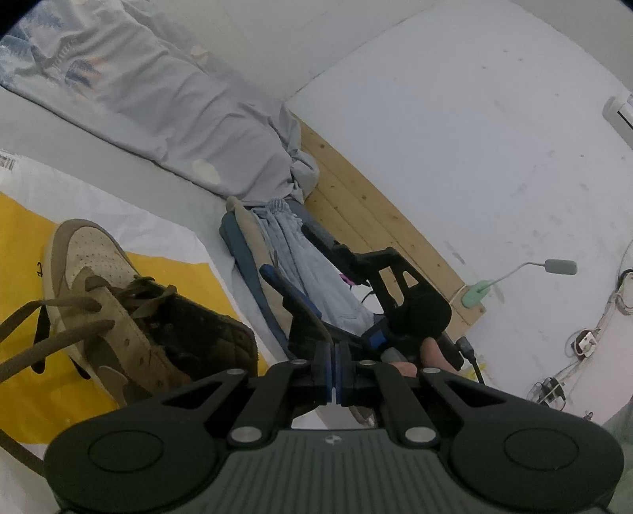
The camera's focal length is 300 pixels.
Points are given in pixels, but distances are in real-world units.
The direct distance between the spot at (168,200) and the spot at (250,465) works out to 53.9 centimetres.
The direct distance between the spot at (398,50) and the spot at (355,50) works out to 26.4 centimetres.
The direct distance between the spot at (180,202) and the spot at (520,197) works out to 128.6 centimetres.
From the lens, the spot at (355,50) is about 141.3 centimetres away.
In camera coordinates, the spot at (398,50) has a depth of 133.4 centimetres.
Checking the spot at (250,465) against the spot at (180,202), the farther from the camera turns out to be the spot at (180,202).
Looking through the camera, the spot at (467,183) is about 116.4 centimetres away.
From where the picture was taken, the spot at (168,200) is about 47.0 centimetres away.
